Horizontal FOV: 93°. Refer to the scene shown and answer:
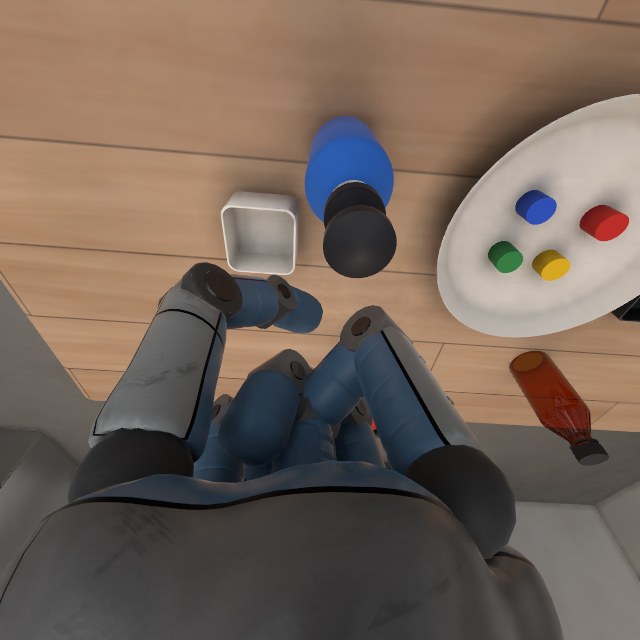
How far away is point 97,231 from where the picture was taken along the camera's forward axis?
0.362m

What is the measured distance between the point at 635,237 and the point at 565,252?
0.066m

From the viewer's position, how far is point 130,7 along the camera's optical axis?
0.239 meters

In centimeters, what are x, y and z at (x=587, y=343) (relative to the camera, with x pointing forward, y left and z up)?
(46.5, -41.4, -3.6)

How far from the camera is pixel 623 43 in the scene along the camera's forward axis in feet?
0.811

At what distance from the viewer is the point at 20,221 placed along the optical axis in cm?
35.6

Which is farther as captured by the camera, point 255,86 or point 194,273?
point 255,86

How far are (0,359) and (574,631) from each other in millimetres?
4194

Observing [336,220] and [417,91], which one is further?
[417,91]

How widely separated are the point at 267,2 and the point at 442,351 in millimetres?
456

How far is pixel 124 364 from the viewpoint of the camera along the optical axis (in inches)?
20.42

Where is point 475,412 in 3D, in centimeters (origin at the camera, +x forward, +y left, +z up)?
(59.1, -30.6, -18.2)

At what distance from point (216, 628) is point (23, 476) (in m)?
3.008

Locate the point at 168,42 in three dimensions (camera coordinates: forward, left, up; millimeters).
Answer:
(252, 127, 233)

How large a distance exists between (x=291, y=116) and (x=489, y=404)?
1.888 ft

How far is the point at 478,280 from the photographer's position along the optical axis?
0.382 meters

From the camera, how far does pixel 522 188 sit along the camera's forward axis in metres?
0.313

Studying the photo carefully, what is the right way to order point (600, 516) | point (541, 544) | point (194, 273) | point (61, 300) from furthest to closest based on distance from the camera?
point (600, 516), point (541, 544), point (61, 300), point (194, 273)

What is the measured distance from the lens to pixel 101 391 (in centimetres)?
57.0

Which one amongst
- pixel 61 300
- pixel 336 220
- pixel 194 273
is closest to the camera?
pixel 194 273

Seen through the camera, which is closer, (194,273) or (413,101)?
(194,273)

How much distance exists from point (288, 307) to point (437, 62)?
0.956 ft

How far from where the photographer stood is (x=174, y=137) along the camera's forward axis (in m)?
0.297
